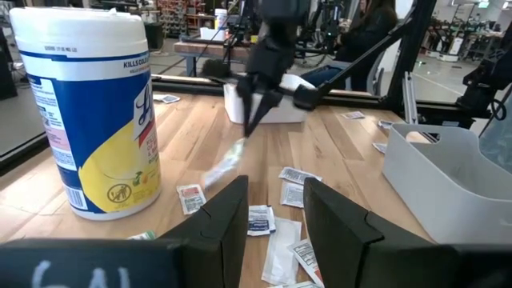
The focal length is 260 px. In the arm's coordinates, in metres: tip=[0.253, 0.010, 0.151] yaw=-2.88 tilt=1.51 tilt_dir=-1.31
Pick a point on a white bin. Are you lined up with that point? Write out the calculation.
White bin: pixel (452, 186)
Going straight down, the gripper lands: below the image
Gap right in the image ≈ 0.199 m
Gap up in the image ≈ 0.140 m
Image right, in the arm's axes = (cos(yaw), sin(yaw)) = (cos(-2.88), sin(-2.88)) = (-0.966, -0.259)
Image up, in the arm's axes = (-sin(yaw), cos(yaw)) = (0.259, -0.966)
Move = gap right * image right + gap up * image up = 0.199 * (-0.966, -0.259) + 0.140 * (0.259, -0.966) = (-0.156, -0.187) m
New position = tip + move = (0.253, 0.010) + (-0.156, -0.187) = (0.097, -0.177) m
Distance to move = sqrt((-0.156)^2 + (-0.187)^2) = 0.244 m
Lined up (within 0.02 m)? 0.244 >= 0.02, so no
